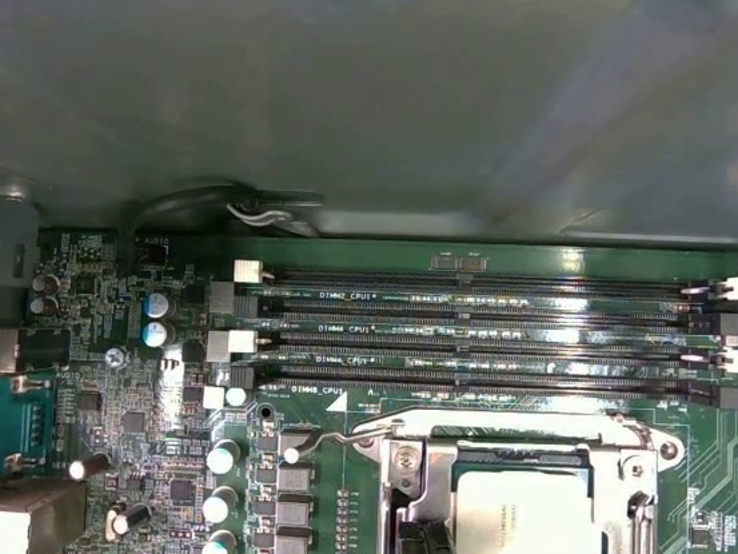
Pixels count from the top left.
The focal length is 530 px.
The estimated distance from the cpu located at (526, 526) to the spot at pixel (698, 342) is 7.6 centimeters.
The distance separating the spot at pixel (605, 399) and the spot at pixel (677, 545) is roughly 5.0 centimeters.
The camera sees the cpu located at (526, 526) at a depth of 15.4 centimeters.
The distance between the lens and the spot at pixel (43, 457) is 16.3 centimeters.
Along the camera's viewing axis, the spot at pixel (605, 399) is 16.3 centimeters out.
